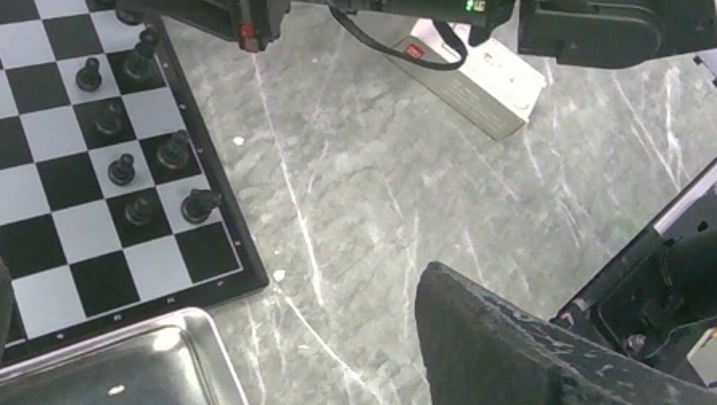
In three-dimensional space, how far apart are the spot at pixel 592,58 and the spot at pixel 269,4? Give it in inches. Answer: 5.9in.
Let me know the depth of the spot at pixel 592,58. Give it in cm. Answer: 32.3cm.
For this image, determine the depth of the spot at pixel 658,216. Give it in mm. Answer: 623mm.
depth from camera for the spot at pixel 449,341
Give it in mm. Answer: 130mm.
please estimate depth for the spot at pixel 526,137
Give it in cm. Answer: 58.7cm.
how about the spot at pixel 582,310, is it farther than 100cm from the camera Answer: No.
